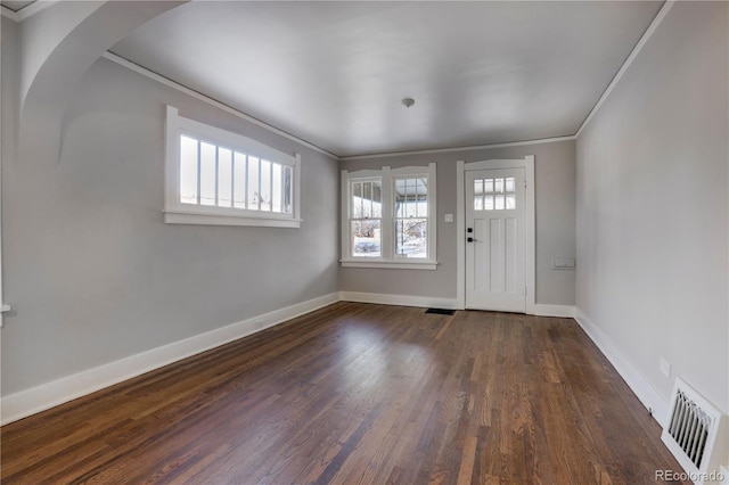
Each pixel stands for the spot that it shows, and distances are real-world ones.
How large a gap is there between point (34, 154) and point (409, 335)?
11.4 feet

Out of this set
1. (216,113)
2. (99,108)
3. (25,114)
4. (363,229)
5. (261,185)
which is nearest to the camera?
(25,114)

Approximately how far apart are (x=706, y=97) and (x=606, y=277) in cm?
190

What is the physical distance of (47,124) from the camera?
2166 millimetres

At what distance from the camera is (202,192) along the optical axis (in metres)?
3.31

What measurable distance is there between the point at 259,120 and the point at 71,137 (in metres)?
1.94

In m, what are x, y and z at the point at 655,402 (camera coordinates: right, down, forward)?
(1.76, 0.97, 2.04)

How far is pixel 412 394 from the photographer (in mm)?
2365

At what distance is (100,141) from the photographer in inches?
97.4

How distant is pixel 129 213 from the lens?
266 cm

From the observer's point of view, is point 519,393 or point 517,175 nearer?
point 519,393

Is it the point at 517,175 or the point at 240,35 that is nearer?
the point at 240,35

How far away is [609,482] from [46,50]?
12.2 ft

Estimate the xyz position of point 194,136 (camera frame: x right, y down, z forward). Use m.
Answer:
(-1.62, -1.02, 3.21)

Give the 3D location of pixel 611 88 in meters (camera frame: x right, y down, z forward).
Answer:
(2.18, -1.36, 2.97)

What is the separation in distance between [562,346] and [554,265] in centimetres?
158

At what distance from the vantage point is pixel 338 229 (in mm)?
5789

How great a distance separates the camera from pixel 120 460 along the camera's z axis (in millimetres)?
1654

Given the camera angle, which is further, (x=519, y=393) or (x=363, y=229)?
(x=363, y=229)

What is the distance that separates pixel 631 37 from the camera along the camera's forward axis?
90.0 inches

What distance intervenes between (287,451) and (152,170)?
2.45 metres

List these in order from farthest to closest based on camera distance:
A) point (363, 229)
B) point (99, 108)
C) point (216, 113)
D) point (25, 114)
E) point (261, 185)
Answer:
point (363, 229) → point (261, 185) → point (216, 113) → point (99, 108) → point (25, 114)

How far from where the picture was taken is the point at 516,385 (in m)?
2.50
